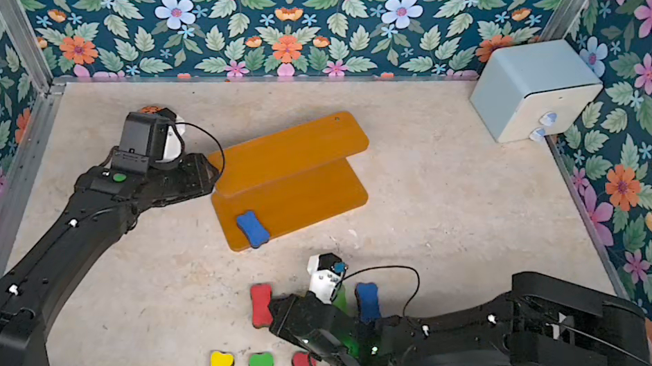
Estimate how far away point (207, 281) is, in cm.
91.7
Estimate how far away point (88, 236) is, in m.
0.537
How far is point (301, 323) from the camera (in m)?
0.658
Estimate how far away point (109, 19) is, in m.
1.133
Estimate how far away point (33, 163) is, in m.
1.101
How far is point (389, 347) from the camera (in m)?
0.629
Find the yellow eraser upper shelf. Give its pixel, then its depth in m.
(220, 364), 0.812 m
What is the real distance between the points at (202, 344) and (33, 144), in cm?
61.6
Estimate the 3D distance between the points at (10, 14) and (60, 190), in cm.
39.5
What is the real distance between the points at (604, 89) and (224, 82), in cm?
80.6
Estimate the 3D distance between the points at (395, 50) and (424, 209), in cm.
40.5
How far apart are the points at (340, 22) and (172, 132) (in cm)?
58.9
